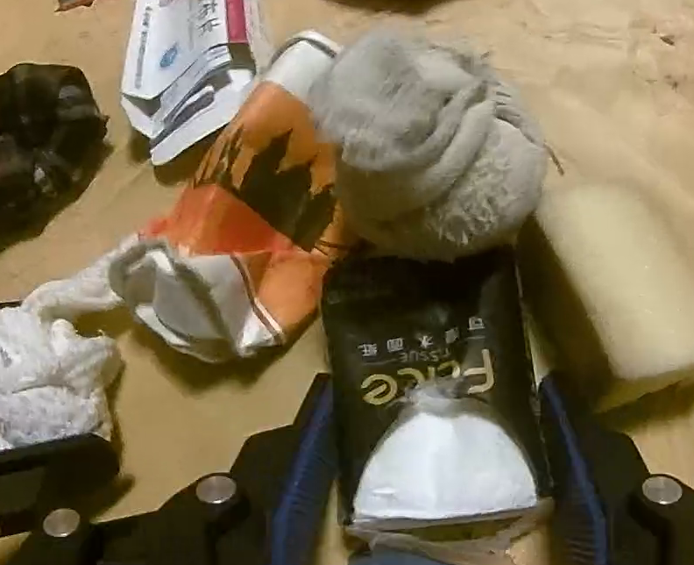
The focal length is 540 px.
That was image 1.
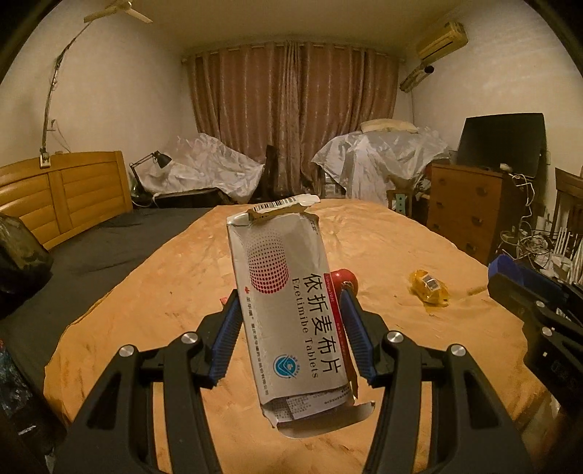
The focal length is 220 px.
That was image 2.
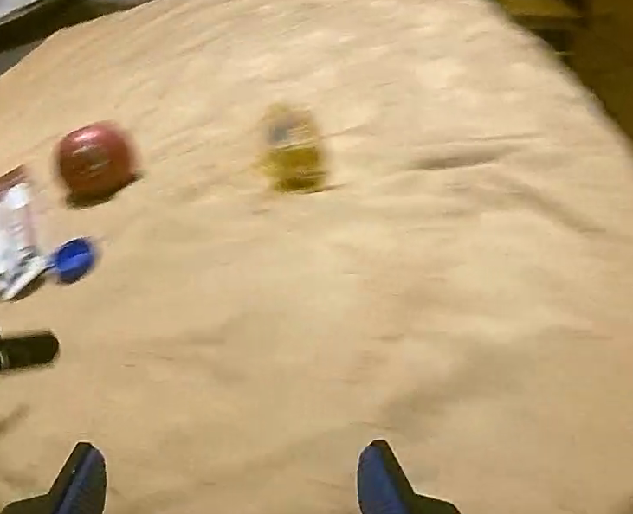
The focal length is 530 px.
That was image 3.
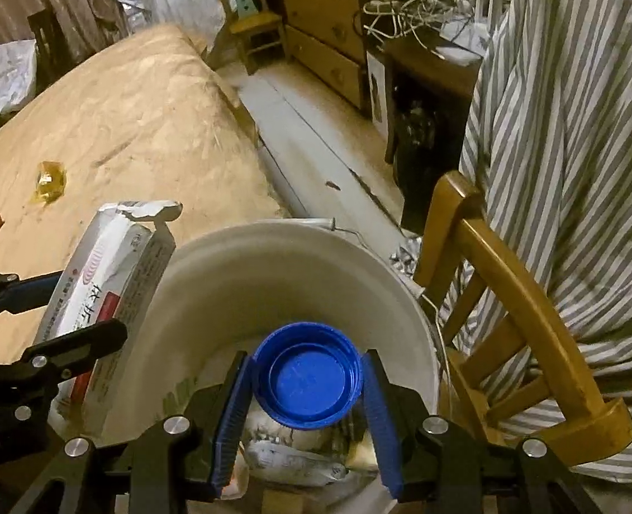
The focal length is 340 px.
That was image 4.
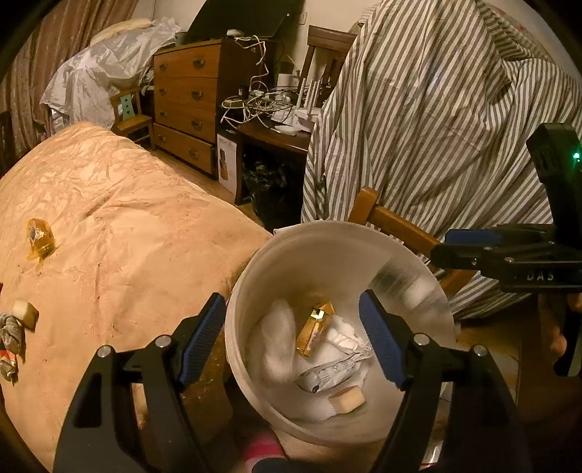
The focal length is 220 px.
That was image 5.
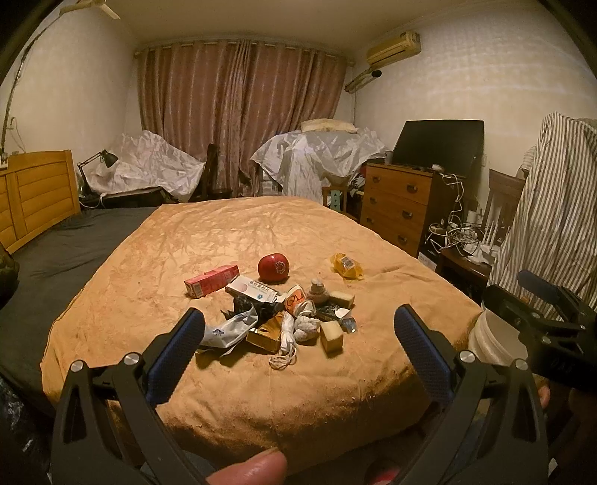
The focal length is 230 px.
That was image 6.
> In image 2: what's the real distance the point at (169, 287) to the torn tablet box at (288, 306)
494 mm
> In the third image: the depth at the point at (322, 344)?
298 mm
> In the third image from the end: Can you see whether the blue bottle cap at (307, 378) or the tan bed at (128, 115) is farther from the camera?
the tan bed
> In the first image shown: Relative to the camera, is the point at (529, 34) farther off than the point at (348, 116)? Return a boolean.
true
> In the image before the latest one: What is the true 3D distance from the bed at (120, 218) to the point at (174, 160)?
1346 mm
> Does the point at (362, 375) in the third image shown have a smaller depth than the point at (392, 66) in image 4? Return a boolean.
true
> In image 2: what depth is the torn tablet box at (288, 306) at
105 mm
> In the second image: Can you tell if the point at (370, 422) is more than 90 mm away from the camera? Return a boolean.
true
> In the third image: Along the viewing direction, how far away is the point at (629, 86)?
1283 mm
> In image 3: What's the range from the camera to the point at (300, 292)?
333 mm
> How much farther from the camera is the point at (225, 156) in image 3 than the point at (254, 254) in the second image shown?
377 mm
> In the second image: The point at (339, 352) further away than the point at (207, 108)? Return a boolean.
false
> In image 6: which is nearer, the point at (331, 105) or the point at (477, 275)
the point at (477, 275)
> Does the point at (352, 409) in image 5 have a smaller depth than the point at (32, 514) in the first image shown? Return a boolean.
false
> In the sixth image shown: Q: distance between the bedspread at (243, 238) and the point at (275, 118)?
2199 mm
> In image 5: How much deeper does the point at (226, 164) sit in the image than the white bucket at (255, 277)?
872 mm
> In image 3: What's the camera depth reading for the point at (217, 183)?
457 mm
